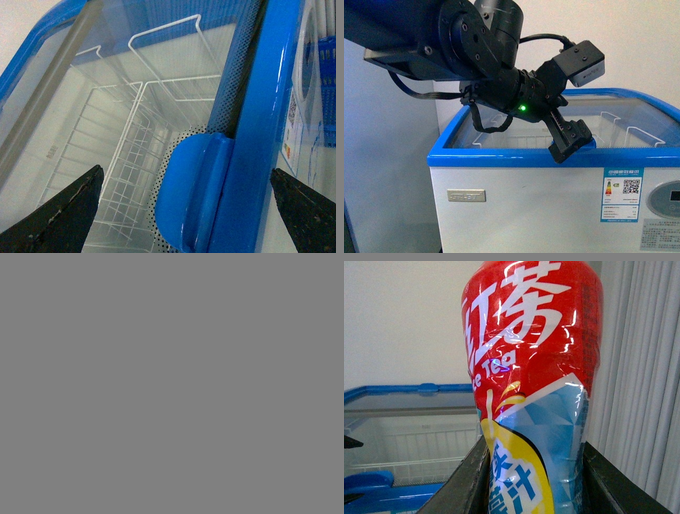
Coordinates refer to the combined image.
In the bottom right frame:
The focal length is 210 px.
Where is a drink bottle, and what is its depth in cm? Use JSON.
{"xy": [533, 366], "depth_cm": 6.6}
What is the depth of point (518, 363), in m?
0.067
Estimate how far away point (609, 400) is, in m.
0.694
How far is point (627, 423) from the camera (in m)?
0.615
